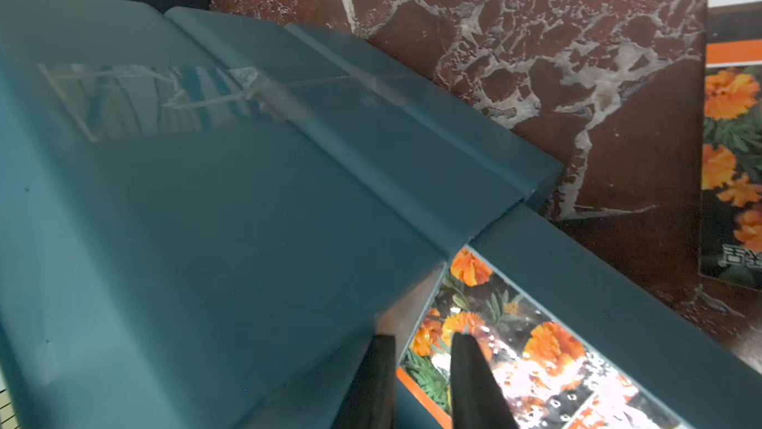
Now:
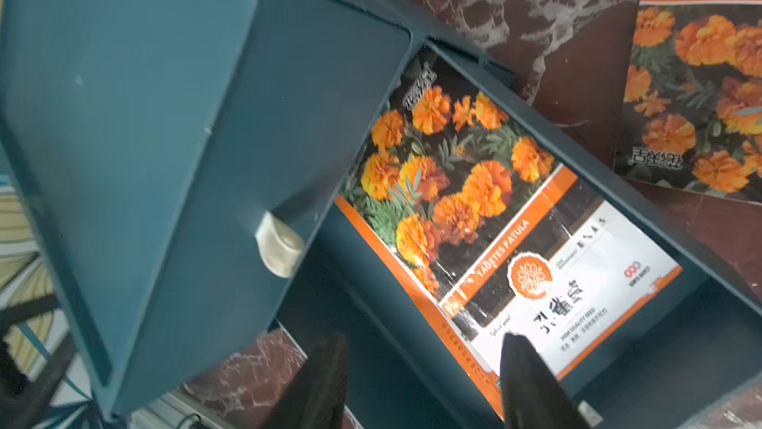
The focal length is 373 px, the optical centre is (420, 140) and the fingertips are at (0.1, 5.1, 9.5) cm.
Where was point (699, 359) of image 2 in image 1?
out of view
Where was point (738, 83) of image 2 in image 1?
out of view
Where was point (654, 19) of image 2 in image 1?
[729, 84]
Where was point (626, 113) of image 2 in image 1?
[708, 201]
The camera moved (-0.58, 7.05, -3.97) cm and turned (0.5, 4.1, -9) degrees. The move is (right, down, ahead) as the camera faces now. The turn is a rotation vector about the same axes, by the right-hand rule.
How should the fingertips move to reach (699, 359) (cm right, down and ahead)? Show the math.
Match in image 1: out of view, so can't triangulate
Depth: about 15.0 cm
Right of the camera: about 11.3 cm
Down from the camera: about 8.3 cm
From the fingertips = (right, down, depth) - fingertips = (11.3, 8.3, 15.0) - (0.1, 5.1, 9.5) = (11.2, 3.2, 5.5) cm
If I closed now, would that point be between the fingertips? no
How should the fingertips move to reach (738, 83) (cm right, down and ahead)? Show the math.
Match in image 1: out of view, so can't triangulate
Depth: about 21.5 cm
Right of the camera: about 18.4 cm
Down from the camera: about -3.0 cm
From the fingertips = (right, down, depth) - fingertips = (18.4, -3.0, 21.5) - (0.1, 5.1, 9.5) = (18.3, -8.1, 12.0) cm
If I closed now, would that point be between the fingertips? no
